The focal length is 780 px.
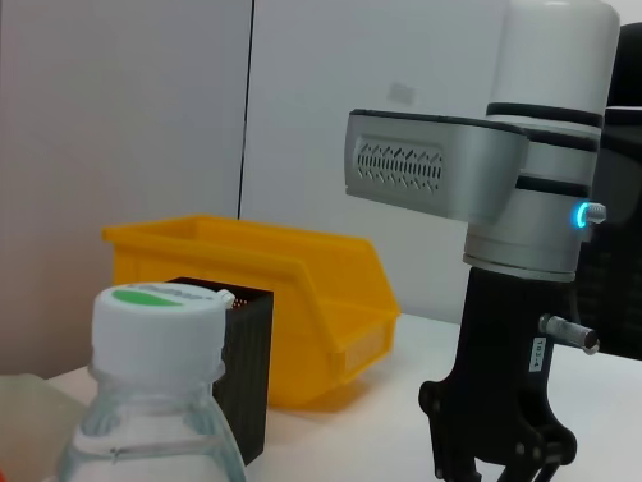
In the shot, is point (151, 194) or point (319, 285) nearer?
point (319, 285)

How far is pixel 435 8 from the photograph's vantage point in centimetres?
87.1

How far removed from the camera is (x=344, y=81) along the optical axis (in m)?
0.915

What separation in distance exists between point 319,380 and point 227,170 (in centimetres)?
41.9

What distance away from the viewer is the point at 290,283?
1.848 ft

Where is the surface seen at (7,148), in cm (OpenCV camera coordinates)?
(-24.4, -7.2, 61.5)

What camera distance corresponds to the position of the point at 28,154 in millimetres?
636

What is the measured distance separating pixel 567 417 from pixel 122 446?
511 millimetres

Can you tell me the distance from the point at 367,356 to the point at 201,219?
0.715 ft

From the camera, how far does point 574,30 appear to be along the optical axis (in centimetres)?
34.9

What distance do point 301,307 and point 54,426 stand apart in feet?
0.633

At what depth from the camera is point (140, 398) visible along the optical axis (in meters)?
0.186

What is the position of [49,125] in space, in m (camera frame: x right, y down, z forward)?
(-0.225, -0.095, 0.652)

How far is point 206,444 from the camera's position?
0.639 ft

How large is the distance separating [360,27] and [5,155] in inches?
17.48

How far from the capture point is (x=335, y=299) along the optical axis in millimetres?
692

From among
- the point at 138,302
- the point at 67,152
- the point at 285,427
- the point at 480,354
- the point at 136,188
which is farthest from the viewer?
the point at 136,188

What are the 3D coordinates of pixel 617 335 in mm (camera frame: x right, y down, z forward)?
(635, 203, 1673)

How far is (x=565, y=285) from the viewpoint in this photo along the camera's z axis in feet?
1.193

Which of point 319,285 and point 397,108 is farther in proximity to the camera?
point 397,108

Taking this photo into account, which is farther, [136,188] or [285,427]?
[136,188]

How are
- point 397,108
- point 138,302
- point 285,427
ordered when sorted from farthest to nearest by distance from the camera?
point 397,108 → point 285,427 → point 138,302

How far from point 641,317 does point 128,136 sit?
127.0 cm
